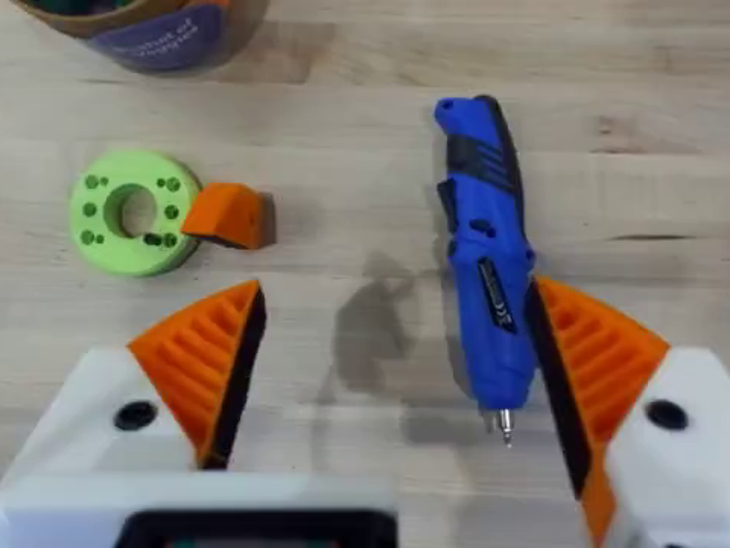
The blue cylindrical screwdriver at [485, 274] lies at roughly 34 centimetres from the camera.
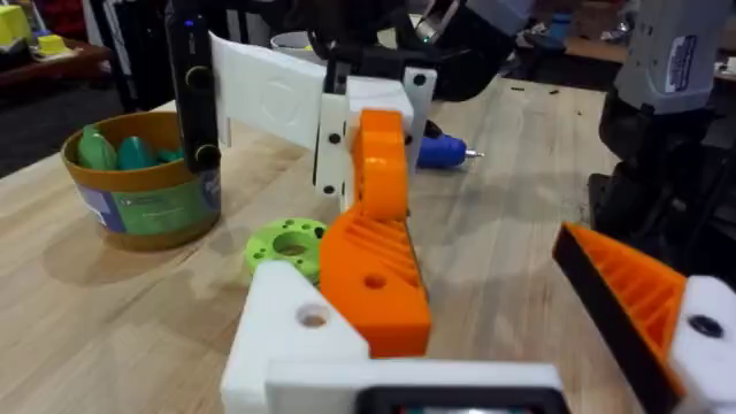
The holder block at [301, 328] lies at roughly 13 centimetres from the camera.
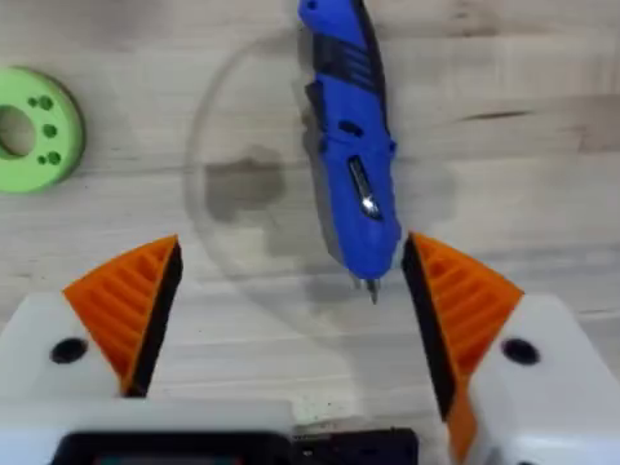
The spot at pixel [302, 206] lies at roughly 37 centimetres from the camera.
